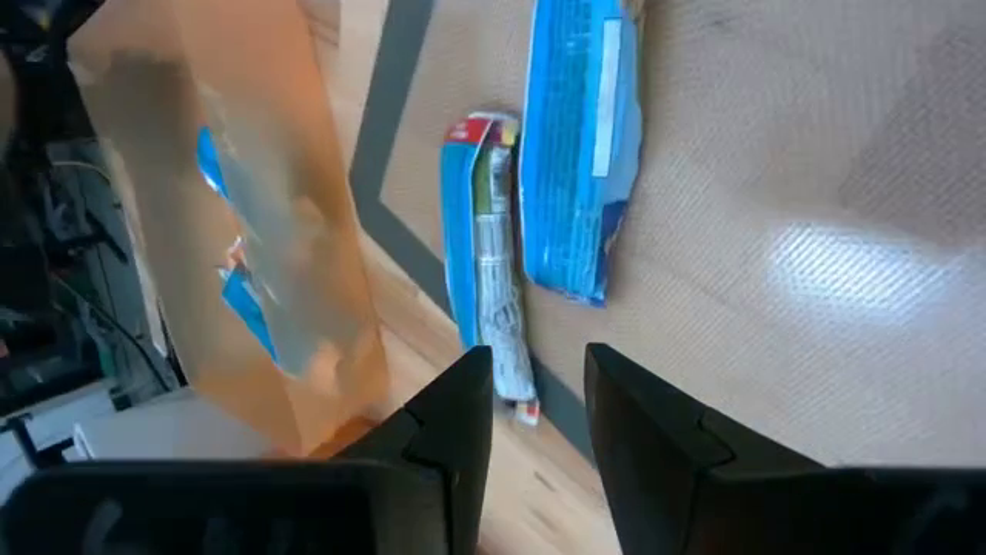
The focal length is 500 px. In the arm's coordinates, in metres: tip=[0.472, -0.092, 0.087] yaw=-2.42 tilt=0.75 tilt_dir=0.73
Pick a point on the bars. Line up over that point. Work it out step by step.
Bars: pixel (532, 201)
Spot straight below the gripper: (703, 271)
Gap right in the picture ≈ -0.055 m
Gap up in the picture ≈ 0.021 m
Picture right, in the arm's axes = (cos(yaw), sin(yaw)) = (cos(-2.42), sin(-2.42)) = (-0.751, -0.661)
Picture up, in the arm's axes = (-sin(yaw), cos(yaw)) = (0.661, -0.751)
Move = gap right · picture right + gap up · picture up = -0.055 · (-0.751, -0.661) + 0.021 · (0.661, -0.751) = (0.055, 0.021) m
Goal = tip + move = (0.472, -0.092) + (0.055, 0.021) = (0.527, -0.071) m
Length of the move = √(0.055² + 0.021²) = 0.059 m
Lined up before the move (within 0.02 m)? 0.059 ≥ 0.02, so no
